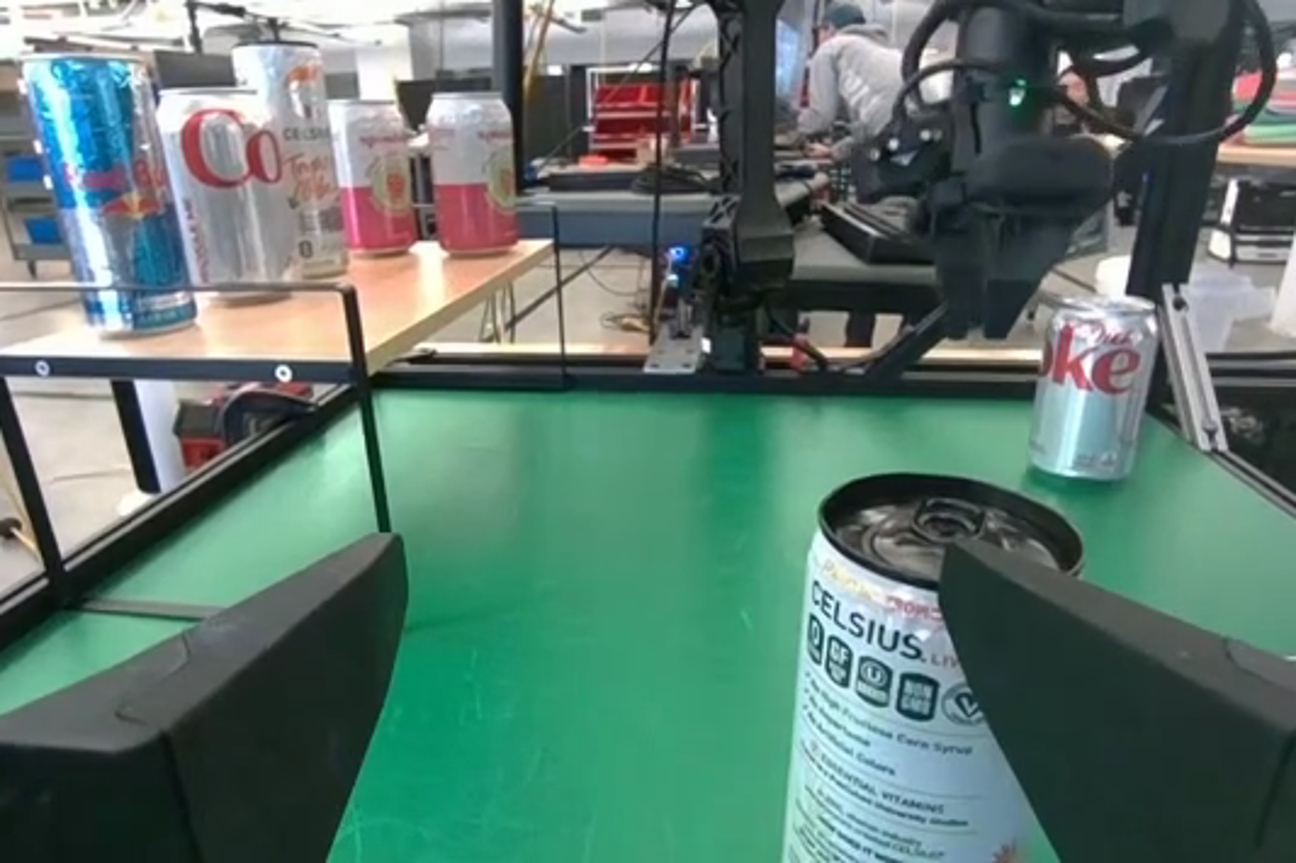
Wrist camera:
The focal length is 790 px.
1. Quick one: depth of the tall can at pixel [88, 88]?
0.365 m
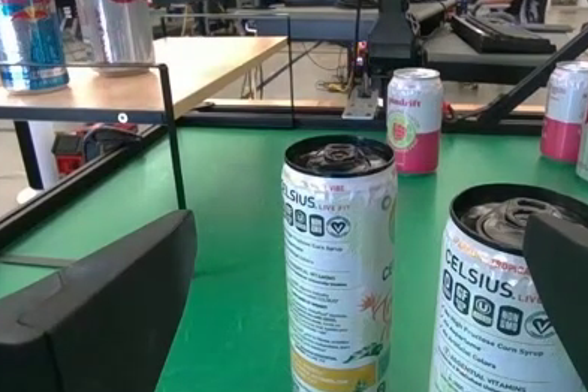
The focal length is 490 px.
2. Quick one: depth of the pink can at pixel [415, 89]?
0.547 m
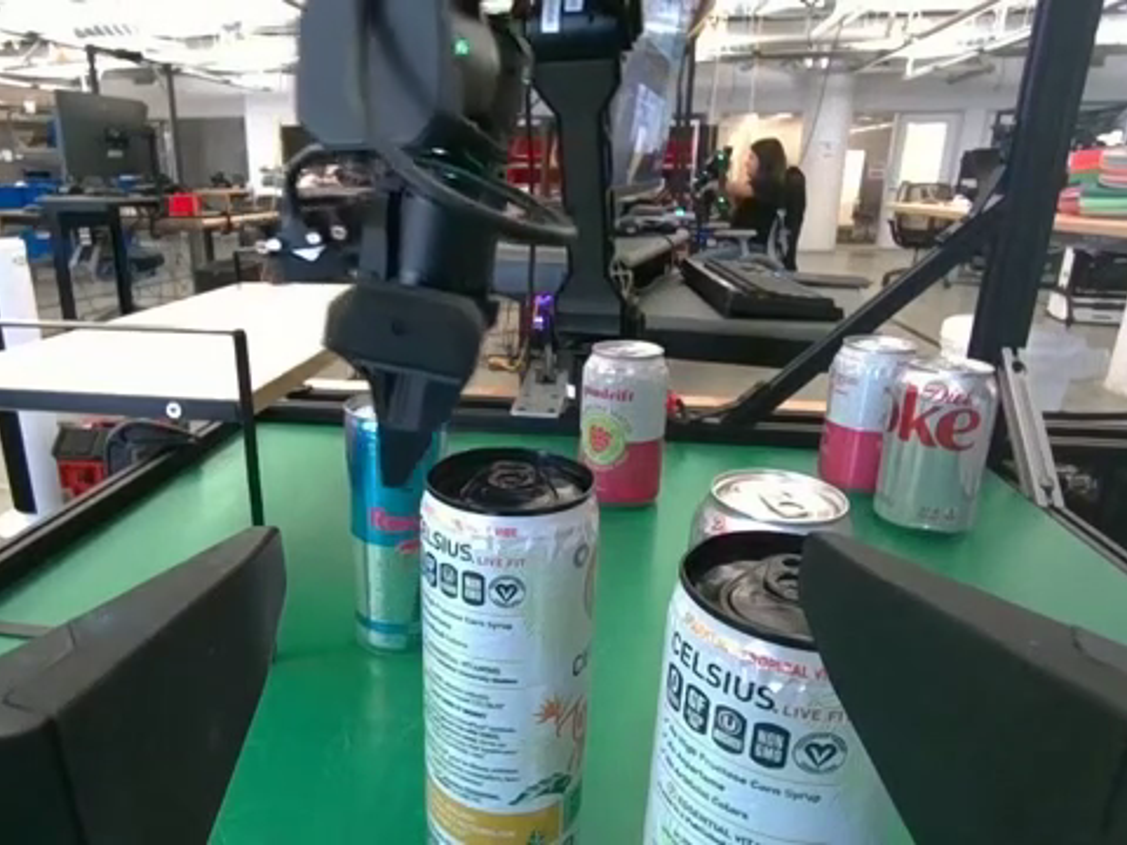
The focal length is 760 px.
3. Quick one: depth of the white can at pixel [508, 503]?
0.223 m
